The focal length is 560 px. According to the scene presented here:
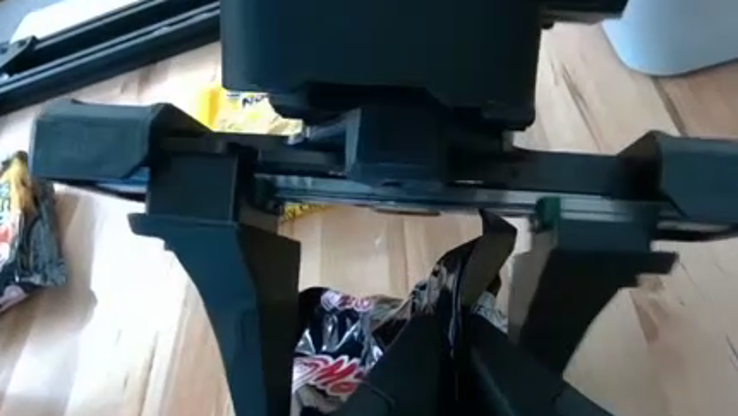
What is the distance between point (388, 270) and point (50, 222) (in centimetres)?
22.9

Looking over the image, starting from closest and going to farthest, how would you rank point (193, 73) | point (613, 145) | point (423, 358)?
point (423, 358) → point (613, 145) → point (193, 73)

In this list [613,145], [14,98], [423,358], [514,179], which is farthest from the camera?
[14,98]

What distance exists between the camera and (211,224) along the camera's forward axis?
0.420ft

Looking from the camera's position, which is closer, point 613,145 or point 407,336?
point 407,336

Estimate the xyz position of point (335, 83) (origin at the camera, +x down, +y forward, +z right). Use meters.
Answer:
(-0.019, 0.089, -0.005)

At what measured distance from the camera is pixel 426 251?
10.13 inches

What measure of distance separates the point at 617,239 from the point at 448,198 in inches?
1.46

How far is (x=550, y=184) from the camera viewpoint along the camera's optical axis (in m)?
0.124

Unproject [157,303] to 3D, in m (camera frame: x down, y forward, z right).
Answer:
(0.051, 0.298, -0.112)

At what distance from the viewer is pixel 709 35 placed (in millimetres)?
247

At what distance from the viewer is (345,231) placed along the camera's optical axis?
283mm

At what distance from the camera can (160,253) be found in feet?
1.058

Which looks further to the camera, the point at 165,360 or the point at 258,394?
the point at 165,360

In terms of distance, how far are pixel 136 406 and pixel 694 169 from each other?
25.2cm

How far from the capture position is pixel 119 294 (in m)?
0.313

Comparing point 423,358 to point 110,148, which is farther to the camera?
point 110,148

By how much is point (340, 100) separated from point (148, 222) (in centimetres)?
6.0

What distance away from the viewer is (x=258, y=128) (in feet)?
1.017

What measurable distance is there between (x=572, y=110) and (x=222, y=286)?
0.211 m

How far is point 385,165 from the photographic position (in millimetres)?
101

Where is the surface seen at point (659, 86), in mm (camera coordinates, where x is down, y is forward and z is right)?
(-59, 269, 143)

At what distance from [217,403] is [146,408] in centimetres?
3.8
